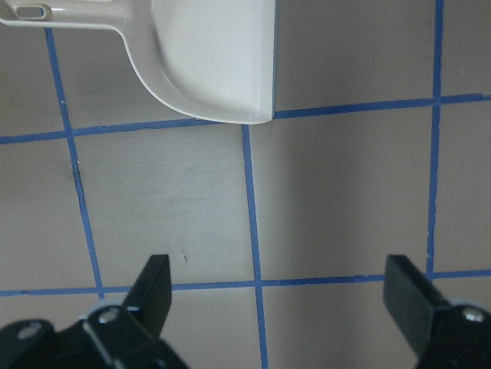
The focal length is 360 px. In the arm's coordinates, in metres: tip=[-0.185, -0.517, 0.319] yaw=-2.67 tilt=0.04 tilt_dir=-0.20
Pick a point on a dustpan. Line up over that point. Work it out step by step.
Dustpan: at (202, 54)
Going straight down, the gripper lands at: (273, 168)
Error right in the picture ≈ -0.088 m
Error up in the picture ≈ 0.145 m
Picture right, in the arm's axes = (cos(yaw), sin(yaw)) = (cos(-2.67), sin(-2.67)) = (-0.891, -0.454)
Picture up, in the arm's axes = (-sin(yaw), cos(yaw)) = (0.454, -0.891)
Move = error right × picture right + error up × picture up = -0.088 × (-0.891, -0.454) + 0.145 × (0.454, -0.891) = (0.144, -0.089) m
Goal = tip + move = (-0.185, -0.517) + (0.144, -0.089) = (-0.041, -0.606) m
Length of the move = √(0.144² + (-0.089)²) = 0.169 m
Lined up to begin with (within 0.02 m)? 0.169 ≥ 0.02, so no
